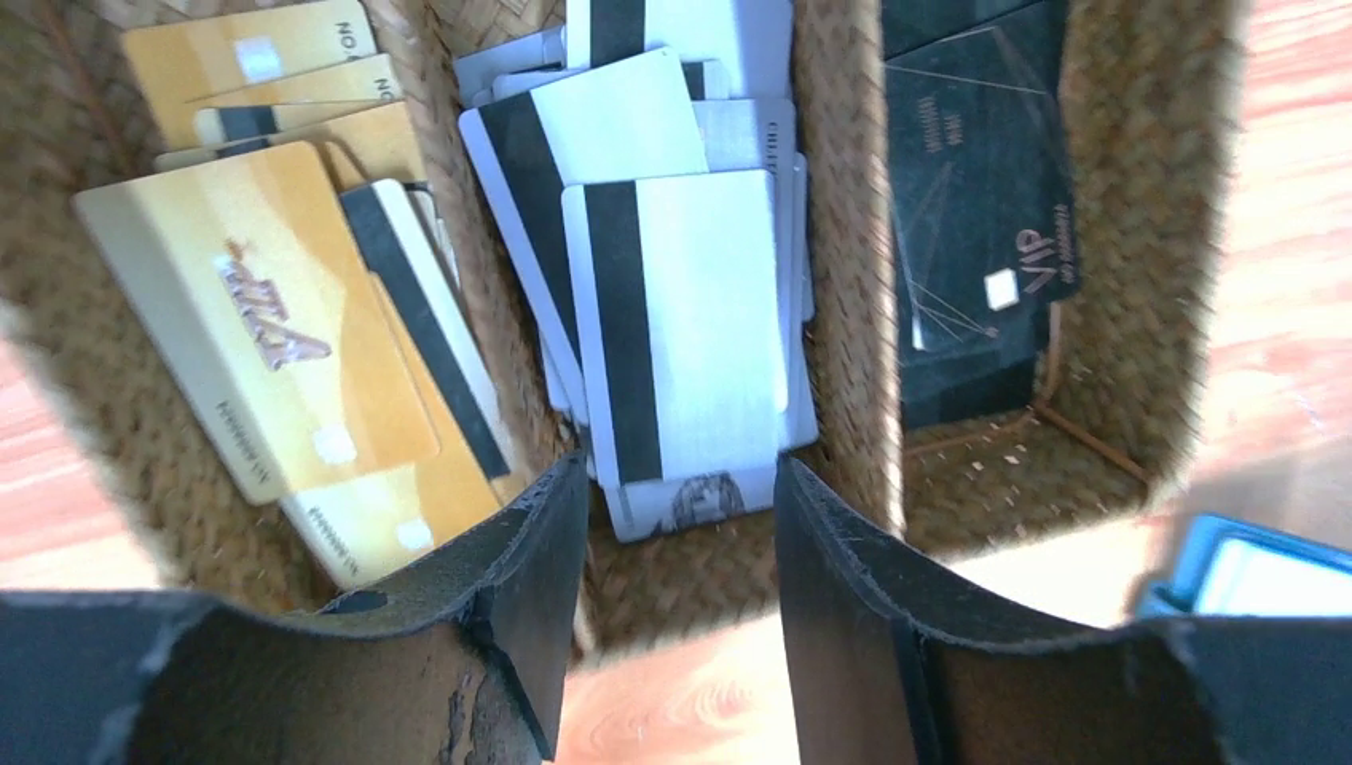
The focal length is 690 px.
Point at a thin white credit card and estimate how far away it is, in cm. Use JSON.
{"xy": [668, 235], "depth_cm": 17.6}
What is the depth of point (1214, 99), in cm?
15.1
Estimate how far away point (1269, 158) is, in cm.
22.5
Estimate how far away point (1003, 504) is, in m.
0.201
